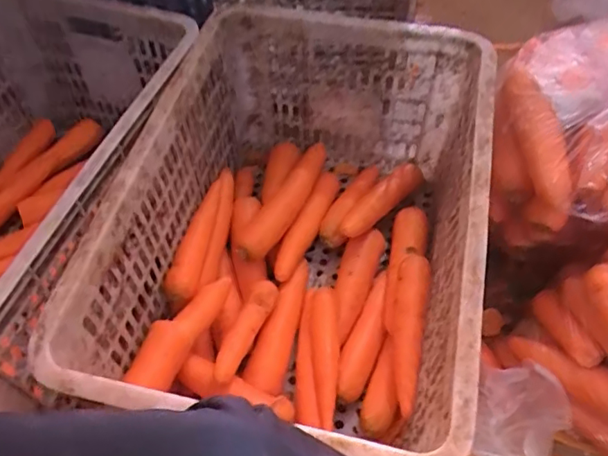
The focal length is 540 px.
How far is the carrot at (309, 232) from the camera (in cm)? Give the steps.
Opposite edges: (336, 176), (275, 278)
Physical size ≈ 16.6 cm
Apparent size = √((336 − 275)² + (278 − 176)²) = 119 px
Depth = focal length × physical size ÷ apparent size = 540 × 16.6 ÷ 119 = 75.3 cm
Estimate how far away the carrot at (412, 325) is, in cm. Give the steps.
Opposite edges: (420, 254), (402, 418)
Physical size ≈ 19.0 cm
Apparent size = √((420 − 402)² + (418 − 254)²) = 165 px
Depth = focal length × physical size ÷ apparent size = 540 × 19.0 ÷ 165 = 62.2 cm
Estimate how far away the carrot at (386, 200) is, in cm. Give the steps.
Opposite edges: (342, 233), (417, 167)
Physical size ≈ 14.2 cm
Apparent size = √((417 − 342)² + (233 − 167)²) = 100 px
Depth = focal length × physical size ÷ apparent size = 540 × 14.2 ÷ 100 = 76.7 cm
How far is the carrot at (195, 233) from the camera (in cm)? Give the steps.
Opposite edges: (218, 178), (174, 300)
Physical size ≈ 16.0 cm
Apparent size = √((218 − 174)² + (300 − 178)²) = 130 px
Depth = focal length × physical size ÷ apparent size = 540 × 16.0 ÷ 130 = 66.5 cm
